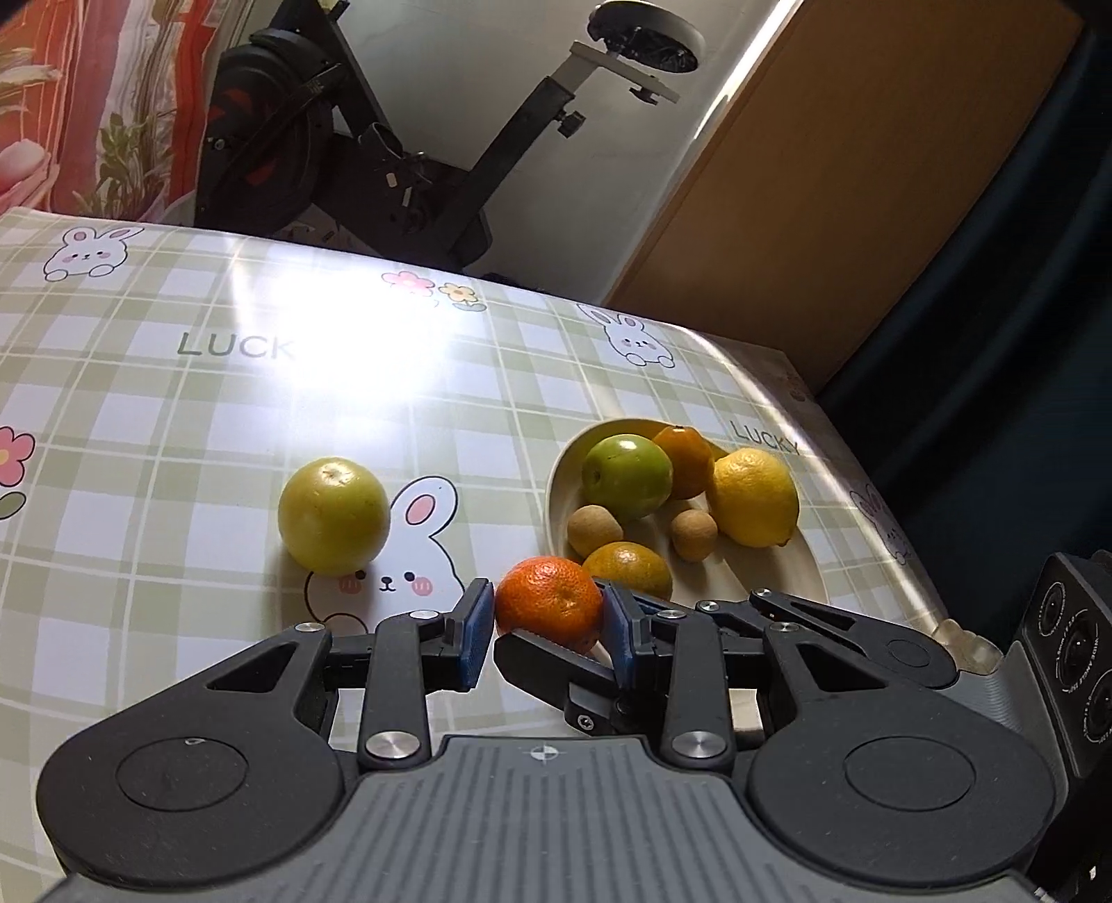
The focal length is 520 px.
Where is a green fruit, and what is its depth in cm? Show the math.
Location: (627, 471)
Edge pixels: (588, 452), (666, 499)
Apparent size = √((666 - 588)² + (499 - 452)²) = 91 px
Real size ≈ 4.7 cm
Depth = focal length · real size / apparent size = 520 · 4.7 / 91 = 26.9 cm
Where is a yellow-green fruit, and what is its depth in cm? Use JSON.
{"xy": [333, 506], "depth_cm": 17.4}
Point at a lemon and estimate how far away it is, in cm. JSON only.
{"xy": [750, 493], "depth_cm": 28.1}
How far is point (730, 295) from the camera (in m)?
0.59
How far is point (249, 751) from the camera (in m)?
0.05
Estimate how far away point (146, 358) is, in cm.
21.3
